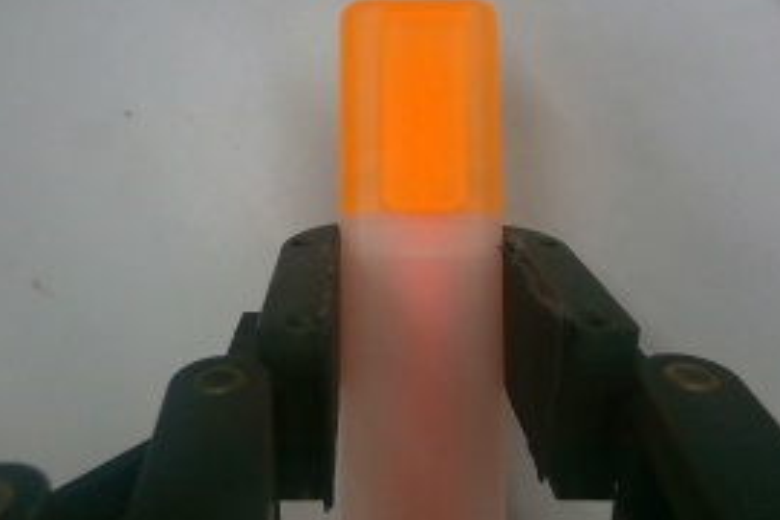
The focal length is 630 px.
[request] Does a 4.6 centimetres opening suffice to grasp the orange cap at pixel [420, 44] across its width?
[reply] yes
